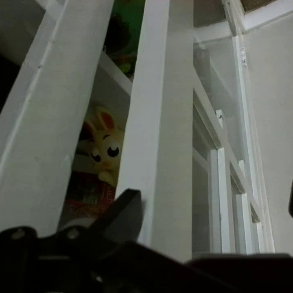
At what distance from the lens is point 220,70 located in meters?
0.71

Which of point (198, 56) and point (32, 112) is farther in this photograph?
point (198, 56)

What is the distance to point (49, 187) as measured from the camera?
17.4cm

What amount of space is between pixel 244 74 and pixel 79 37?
65.1 centimetres

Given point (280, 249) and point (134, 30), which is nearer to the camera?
point (134, 30)

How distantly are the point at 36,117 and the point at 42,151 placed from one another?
21 mm

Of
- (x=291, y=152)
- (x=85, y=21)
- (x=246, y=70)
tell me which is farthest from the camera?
(x=246, y=70)

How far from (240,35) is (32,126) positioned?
0.84 meters

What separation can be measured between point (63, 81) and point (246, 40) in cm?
81.9

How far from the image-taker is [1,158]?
157mm

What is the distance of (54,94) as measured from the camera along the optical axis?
195mm

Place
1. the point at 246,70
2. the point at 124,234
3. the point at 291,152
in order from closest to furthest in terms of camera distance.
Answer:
1. the point at 124,234
2. the point at 291,152
3. the point at 246,70

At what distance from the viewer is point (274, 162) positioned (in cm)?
68.0

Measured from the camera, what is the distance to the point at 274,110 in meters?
0.74

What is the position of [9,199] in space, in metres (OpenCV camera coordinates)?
(-0.069, 0.027, 0.153)

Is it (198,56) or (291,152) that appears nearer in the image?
(198,56)

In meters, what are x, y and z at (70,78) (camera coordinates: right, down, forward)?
(-0.053, -0.048, 0.212)

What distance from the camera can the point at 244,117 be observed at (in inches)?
27.17

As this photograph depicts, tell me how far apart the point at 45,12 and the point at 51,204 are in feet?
0.55

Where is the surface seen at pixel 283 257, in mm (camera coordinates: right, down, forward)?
(44, 36, 94)

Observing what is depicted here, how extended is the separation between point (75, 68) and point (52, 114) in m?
0.05

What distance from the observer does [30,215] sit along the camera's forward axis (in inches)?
6.29

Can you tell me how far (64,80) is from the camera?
206 mm
